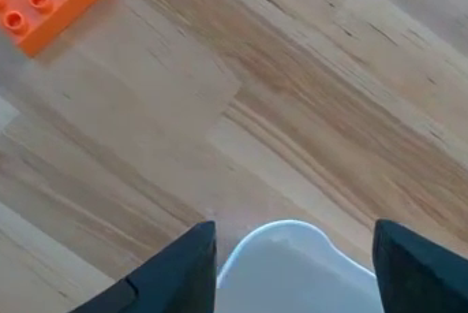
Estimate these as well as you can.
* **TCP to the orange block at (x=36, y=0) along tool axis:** 14 cm
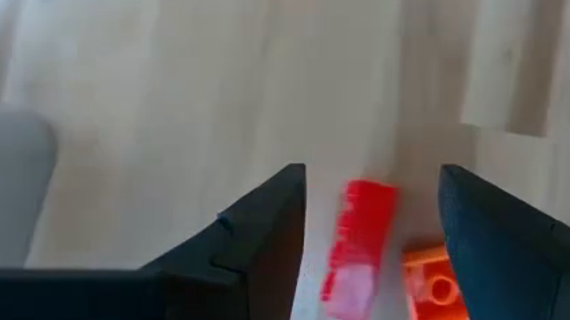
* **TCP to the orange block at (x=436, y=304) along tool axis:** 7 cm
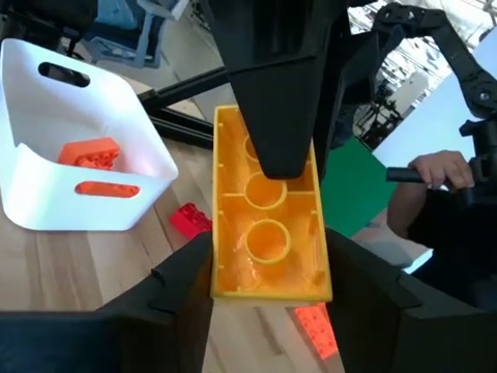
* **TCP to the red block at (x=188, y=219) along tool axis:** 27 cm
